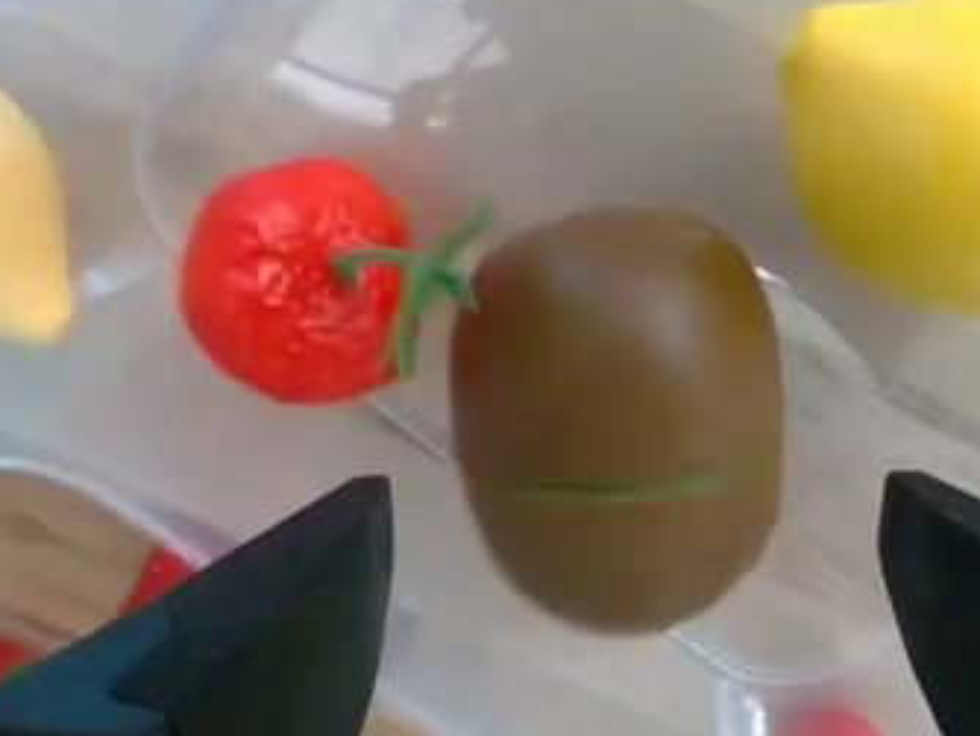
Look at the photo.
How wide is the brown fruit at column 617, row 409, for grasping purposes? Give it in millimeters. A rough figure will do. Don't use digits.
forty-eight millimetres
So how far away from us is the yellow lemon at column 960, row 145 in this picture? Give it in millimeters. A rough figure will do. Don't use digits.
one hundred twenty-three millimetres
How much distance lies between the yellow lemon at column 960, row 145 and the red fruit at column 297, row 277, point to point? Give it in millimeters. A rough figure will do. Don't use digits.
ninety-three millimetres
